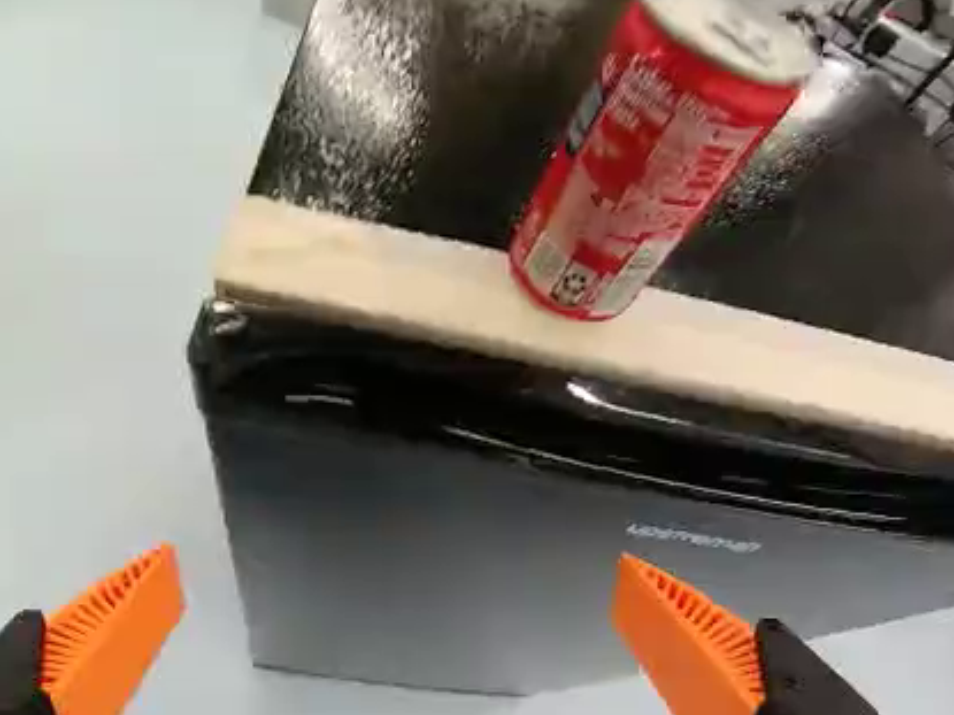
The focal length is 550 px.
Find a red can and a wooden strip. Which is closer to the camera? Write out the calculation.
Red can: pixel (658, 152), depth ≈ 16.7 cm
Wooden strip: pixel (382, 286), depth ≈ 23.2 cm
Compare the depths: 16.7 < 23.2
Closer to the camera: red can
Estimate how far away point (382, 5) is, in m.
0.36
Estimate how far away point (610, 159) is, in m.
0.18
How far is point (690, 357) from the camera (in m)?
0.24
